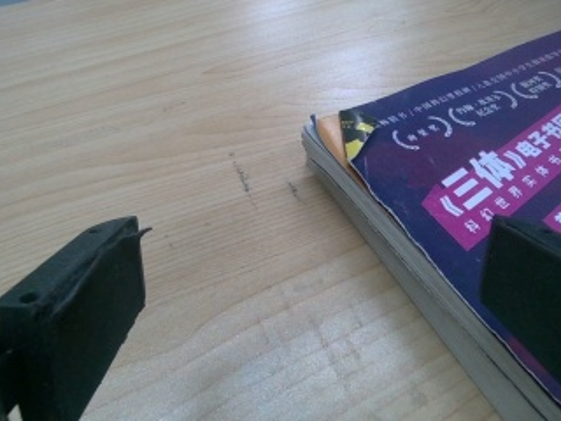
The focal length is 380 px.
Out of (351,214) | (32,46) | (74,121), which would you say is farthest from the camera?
(32,46)

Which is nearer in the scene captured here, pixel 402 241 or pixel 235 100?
pixel 402 241

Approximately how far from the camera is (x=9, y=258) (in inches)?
6.60

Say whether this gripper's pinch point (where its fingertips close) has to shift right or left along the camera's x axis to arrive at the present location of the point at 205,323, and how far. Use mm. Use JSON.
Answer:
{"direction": "left", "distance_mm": 36}

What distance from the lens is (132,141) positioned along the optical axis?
21.3 centimetres

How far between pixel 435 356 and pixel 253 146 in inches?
5.22

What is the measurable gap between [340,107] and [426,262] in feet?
0.41

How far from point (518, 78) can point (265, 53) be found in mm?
154

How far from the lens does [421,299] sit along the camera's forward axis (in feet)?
0.48

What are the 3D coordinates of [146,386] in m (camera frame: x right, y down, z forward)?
(-0.048, 0.063, 0.134)

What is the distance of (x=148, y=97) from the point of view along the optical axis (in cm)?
23.7

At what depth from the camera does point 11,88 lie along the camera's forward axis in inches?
9.72

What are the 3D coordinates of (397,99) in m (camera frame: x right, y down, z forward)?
(0.056, -0.054, 0.186)

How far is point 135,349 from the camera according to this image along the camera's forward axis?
0.467ft

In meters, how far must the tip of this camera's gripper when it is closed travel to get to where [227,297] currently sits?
0.06

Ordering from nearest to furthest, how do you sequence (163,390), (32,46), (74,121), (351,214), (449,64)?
(163,390) → (351,214) → (74,121) → (449,64) → (32,46)

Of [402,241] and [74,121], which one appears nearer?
[402,241]

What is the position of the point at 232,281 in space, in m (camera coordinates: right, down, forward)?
(-0.020, 0.030, 0.159)

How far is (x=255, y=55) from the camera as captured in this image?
26.3 centimetres

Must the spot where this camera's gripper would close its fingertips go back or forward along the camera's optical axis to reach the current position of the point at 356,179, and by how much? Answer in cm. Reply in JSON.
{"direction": "forward", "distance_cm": 3.7}

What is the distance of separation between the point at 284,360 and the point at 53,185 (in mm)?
148

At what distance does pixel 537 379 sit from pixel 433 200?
66 mm

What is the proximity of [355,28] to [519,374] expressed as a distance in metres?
0.25

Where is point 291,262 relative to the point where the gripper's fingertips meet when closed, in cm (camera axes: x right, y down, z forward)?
(-0.2, 1.5, 5.0)

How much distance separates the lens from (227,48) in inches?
10.62

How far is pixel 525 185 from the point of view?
0.15 metres

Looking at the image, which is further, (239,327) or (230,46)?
(230,46)
